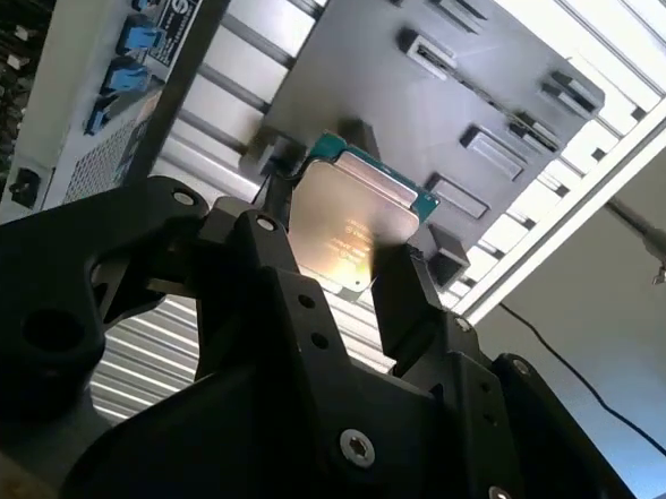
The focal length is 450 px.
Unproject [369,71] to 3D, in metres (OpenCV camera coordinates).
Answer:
(0.027, -0.132, 0.331)

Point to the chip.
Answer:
(357,212)

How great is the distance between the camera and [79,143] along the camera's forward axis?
0.205 meters

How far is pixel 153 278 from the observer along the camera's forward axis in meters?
0.099

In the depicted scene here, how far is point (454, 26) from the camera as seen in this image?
0.315m

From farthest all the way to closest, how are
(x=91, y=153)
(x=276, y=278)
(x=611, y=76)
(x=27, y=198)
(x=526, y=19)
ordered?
(x=611, y=76) > (x=526, y=19) > (x=91, y=153) > (x=27, y=198) > (x=276, y=278)

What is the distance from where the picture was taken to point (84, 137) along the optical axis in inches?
8.13

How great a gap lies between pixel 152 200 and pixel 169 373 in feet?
1.501

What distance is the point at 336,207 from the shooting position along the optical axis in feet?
0.439

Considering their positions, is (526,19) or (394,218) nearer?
(394,218)

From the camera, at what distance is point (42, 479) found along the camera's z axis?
0.053m

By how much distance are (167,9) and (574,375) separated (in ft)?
6.181

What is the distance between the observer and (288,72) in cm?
33.4

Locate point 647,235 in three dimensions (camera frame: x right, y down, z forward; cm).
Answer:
(40.1, -1.7, 57.0)

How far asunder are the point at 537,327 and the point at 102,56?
166.3 cm

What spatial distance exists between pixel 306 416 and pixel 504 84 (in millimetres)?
339

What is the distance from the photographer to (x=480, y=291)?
0.452 meters

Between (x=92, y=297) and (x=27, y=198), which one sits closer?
(x=92, y=297)
